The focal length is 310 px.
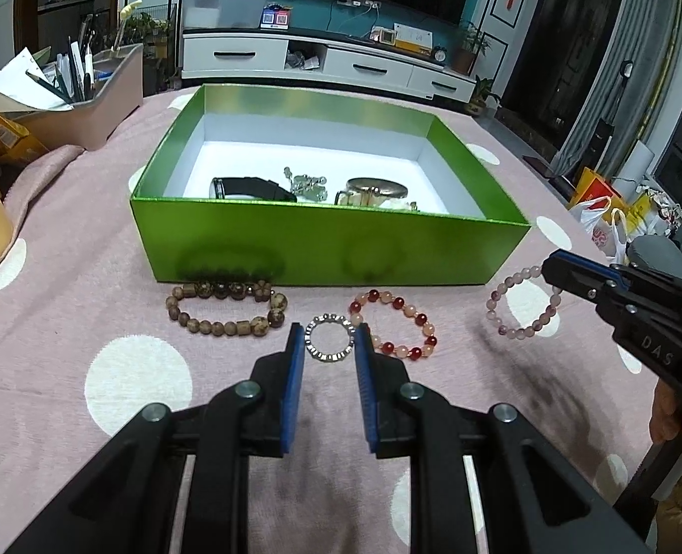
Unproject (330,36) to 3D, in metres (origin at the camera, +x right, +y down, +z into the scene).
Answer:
(-0.049, -1.431, 1.435)

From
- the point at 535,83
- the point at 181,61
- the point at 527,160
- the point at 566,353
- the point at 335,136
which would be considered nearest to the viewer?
the point at 566,353

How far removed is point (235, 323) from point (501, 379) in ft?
0.634

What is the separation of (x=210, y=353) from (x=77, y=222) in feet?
0.594

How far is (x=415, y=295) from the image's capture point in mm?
234

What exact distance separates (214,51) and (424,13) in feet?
4.822

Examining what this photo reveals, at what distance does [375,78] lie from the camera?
1668 mm

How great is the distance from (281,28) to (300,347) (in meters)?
1.909

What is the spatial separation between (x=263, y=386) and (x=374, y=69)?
2035 millimetres

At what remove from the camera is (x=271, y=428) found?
0.233 feet

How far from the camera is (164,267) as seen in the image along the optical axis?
0.581 ft

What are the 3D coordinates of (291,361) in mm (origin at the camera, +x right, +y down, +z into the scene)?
(-16, 28, 97)

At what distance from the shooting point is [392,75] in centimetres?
167.3

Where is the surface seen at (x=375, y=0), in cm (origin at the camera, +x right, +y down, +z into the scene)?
(25.9, -180.7, 141.1)

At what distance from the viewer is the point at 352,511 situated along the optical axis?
0.425ft

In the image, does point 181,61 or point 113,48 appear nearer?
point 113,48

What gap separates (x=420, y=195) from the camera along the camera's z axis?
0.325 meters

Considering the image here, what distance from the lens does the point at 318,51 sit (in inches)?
58.91

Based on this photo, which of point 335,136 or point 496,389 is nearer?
point 496,389

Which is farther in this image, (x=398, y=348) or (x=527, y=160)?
(x=527, y=160)

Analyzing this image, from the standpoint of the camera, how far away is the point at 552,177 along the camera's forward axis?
5.709ft

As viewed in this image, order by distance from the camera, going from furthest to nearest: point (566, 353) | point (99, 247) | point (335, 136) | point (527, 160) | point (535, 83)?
point (535, 83) → point (527, 160) → point (335, 136) → point (566, 353) → point (99, 247)

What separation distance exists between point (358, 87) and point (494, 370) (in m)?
1.977
